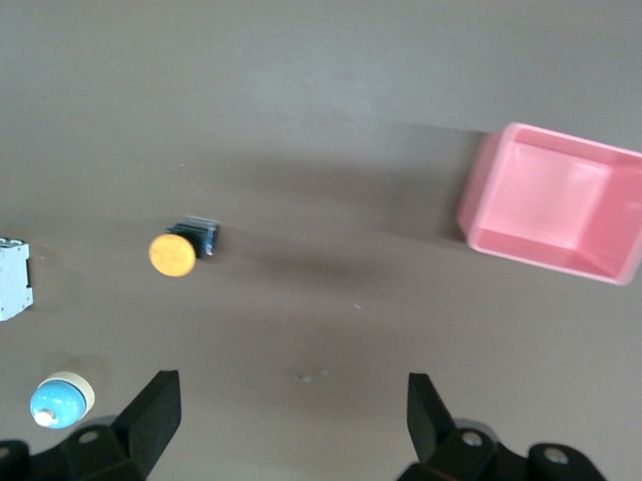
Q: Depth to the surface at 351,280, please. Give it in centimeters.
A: Approximately 42.3 centimeters.
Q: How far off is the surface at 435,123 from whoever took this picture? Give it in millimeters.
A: Approximately 377 millimeters.
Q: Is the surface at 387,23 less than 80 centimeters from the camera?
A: Yes.
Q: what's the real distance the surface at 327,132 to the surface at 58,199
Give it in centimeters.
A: Approximately 29.2 centimeters.
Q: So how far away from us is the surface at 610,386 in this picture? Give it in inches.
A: Approximately 17.8 inches.
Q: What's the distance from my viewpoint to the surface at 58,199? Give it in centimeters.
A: Approximately 40.7 centimeters.
